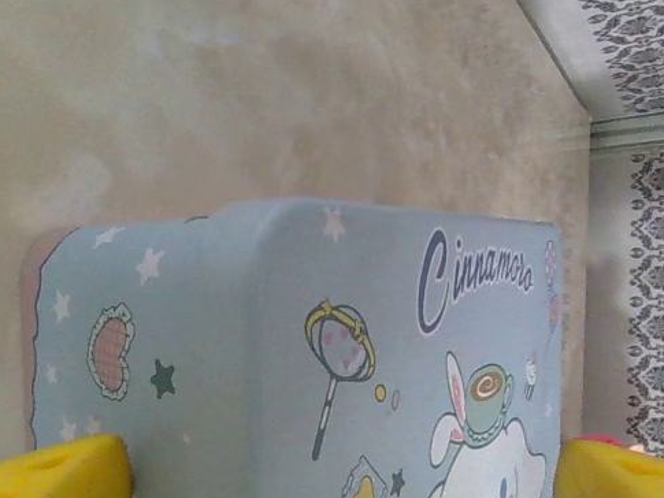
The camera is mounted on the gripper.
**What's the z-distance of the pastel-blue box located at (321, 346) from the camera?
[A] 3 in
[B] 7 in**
[A] 3 in

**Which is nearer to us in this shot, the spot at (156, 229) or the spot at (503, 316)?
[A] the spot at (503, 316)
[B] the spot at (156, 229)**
[B] the spot at (156, 229)

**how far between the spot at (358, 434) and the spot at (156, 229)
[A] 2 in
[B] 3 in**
[A] 2 in

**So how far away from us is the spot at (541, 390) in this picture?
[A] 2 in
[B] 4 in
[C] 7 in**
[C] 7 in

